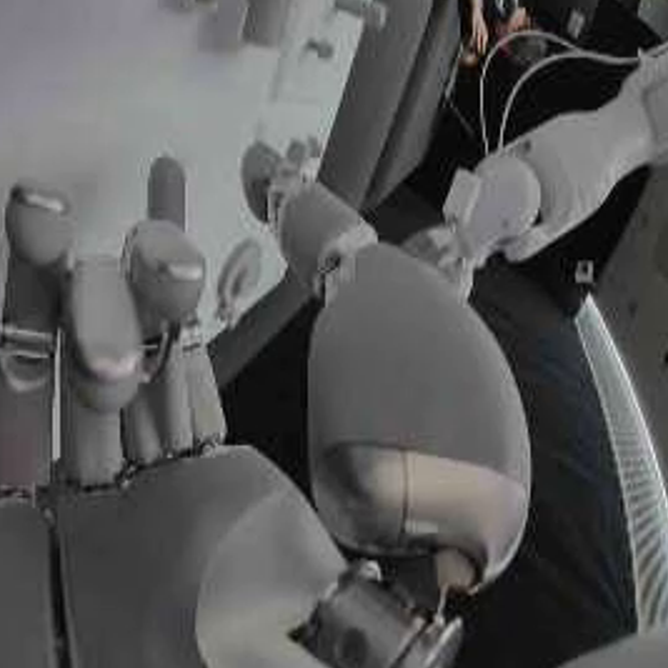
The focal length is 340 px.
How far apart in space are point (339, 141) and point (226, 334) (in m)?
0.260

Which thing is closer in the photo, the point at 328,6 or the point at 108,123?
the point at 108,123

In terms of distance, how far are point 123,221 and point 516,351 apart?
2129 mm

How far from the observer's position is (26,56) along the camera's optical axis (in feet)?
0.221

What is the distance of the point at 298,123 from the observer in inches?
11.40

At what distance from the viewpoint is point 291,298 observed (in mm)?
625

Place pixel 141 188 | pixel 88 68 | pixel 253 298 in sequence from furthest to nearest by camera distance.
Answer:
pixel 253 298, pixel 141 188, pixel 88 68

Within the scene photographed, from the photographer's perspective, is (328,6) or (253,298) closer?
(328,6)

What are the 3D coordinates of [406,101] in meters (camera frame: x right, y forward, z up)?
(0.240, 0.899, 0.526)

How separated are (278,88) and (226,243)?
0.387 feet

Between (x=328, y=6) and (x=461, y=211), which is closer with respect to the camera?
(x=328, y=6)

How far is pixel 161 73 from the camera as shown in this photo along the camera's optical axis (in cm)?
13.0

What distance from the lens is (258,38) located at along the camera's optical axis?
14.6 centimetres

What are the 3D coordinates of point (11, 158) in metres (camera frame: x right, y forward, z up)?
(-0.124, 0.082, 0.052)

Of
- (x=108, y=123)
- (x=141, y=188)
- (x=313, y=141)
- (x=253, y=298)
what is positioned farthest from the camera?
(x=253, y=298)

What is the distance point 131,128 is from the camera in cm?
13.0

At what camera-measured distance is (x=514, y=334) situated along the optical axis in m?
2.052

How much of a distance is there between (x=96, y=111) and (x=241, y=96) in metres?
0.111

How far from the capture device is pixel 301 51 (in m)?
0.228

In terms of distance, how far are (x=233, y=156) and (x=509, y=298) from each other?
254.4 centimetres

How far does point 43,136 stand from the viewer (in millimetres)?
91

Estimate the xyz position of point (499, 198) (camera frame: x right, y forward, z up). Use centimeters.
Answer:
(18.7, 34.7, 10.8)
